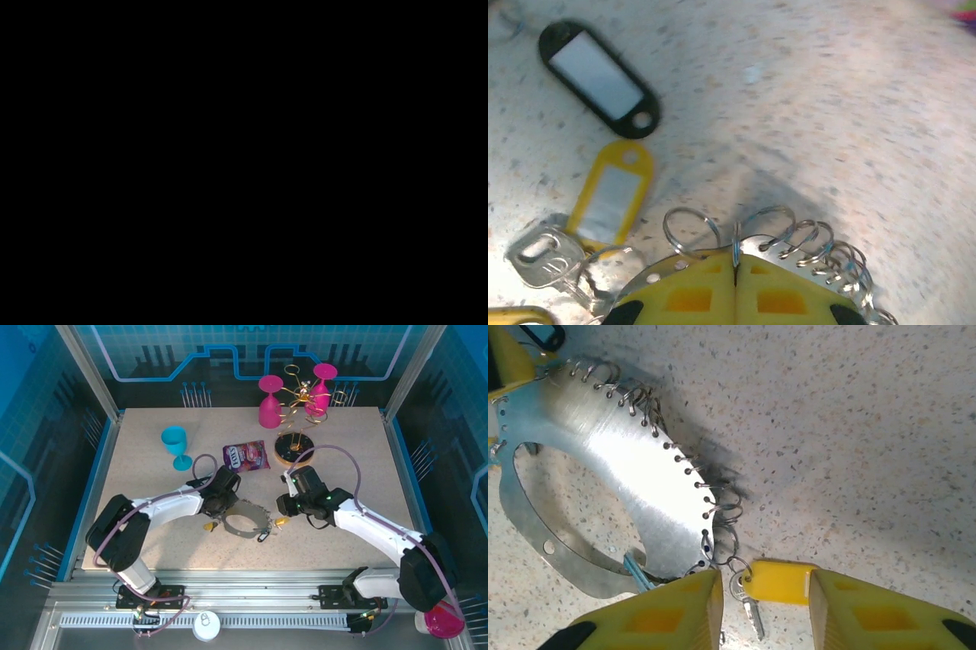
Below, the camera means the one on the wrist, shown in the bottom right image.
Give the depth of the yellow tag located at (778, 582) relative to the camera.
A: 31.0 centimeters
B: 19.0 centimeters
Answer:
B
